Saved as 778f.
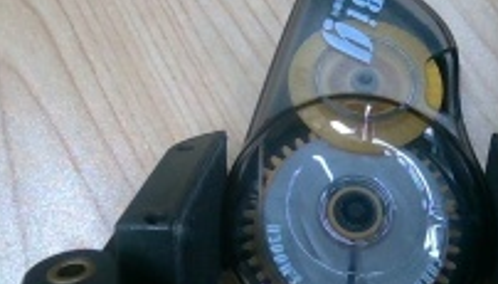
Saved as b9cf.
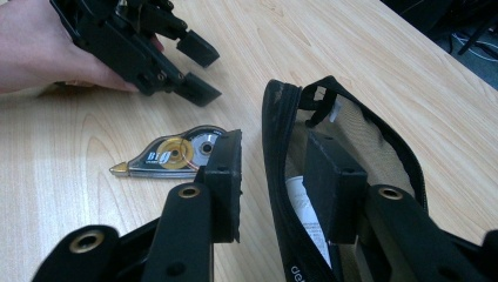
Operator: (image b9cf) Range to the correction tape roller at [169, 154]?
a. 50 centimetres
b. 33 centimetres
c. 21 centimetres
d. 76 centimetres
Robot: c.
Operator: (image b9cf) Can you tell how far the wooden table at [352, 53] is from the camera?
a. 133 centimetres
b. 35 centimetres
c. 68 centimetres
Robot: b.
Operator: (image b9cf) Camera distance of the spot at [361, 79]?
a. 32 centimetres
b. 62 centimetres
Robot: a.
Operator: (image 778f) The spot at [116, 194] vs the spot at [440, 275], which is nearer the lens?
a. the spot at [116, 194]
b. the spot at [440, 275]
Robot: b.
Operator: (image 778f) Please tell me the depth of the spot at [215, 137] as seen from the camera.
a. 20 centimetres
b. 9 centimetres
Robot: b.
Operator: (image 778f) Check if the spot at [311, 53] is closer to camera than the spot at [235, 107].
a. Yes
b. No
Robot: a.
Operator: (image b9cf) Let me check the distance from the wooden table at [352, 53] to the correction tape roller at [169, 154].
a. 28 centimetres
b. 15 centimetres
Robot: a.
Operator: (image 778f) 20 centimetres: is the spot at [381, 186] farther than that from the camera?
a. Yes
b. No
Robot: b.
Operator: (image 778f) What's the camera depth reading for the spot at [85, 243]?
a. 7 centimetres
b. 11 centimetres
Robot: b.
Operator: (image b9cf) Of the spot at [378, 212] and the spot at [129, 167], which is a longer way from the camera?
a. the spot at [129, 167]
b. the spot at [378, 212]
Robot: a.
